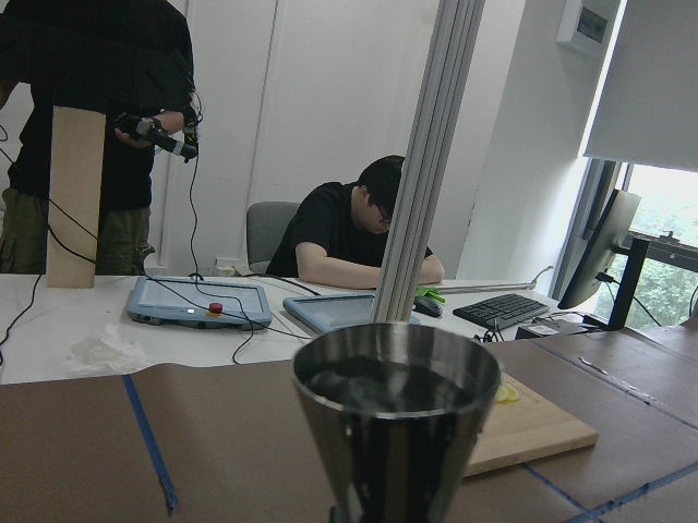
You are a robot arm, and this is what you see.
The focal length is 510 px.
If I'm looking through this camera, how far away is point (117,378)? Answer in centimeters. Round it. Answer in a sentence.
Point (117,378) is at a depth of 63 cm.
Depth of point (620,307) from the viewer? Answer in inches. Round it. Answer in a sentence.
In camera coordinates, point (620,307) has a depth of 55 in.
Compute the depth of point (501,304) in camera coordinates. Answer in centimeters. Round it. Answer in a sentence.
The z-distance from the camera to point (501,304) is 163 cm.
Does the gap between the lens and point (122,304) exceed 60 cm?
Yes
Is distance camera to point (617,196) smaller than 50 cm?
No
